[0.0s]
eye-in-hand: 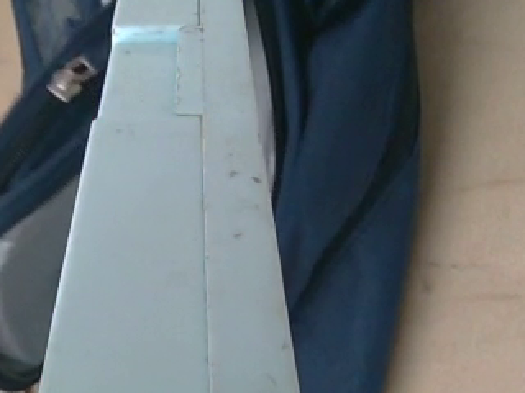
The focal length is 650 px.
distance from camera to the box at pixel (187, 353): 65 mm
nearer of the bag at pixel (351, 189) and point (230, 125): point (230, 125)
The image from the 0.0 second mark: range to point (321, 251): 259 mm
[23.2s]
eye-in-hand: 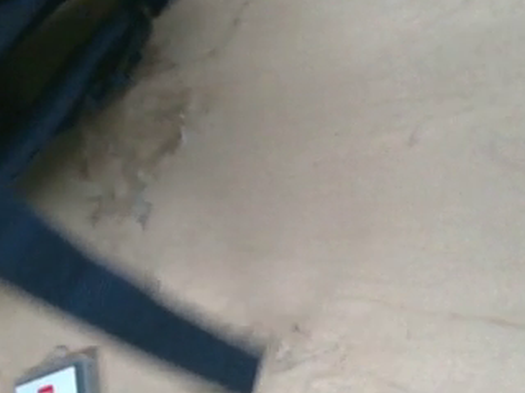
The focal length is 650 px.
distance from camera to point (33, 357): 344 mm
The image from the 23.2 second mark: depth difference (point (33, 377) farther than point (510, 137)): 73 mm
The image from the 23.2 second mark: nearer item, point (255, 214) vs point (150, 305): point (150, 305)
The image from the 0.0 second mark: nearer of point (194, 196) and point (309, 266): point (194, 196)
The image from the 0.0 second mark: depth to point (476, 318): 269 mm
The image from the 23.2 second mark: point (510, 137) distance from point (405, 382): 98 mm
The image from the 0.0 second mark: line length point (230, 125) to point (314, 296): 180 mm
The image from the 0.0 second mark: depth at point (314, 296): 267 mm
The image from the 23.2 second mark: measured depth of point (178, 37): 363 mm
